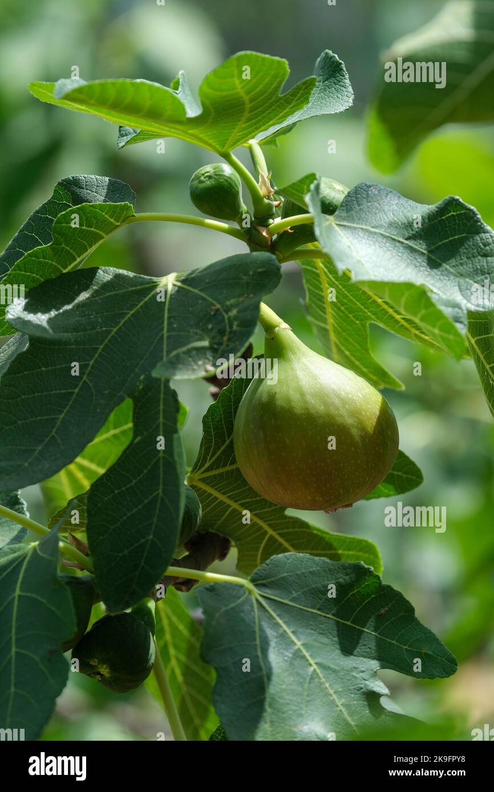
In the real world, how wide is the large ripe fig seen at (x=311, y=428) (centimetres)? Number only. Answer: 5.1
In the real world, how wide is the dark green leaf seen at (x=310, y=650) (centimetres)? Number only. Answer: 7.7
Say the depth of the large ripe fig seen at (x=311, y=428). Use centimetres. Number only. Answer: 39.8
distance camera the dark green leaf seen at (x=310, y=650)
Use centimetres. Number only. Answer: 41.3
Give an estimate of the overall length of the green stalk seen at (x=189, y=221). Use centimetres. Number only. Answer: 3.9
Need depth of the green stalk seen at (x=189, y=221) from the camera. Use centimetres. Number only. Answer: 43.1
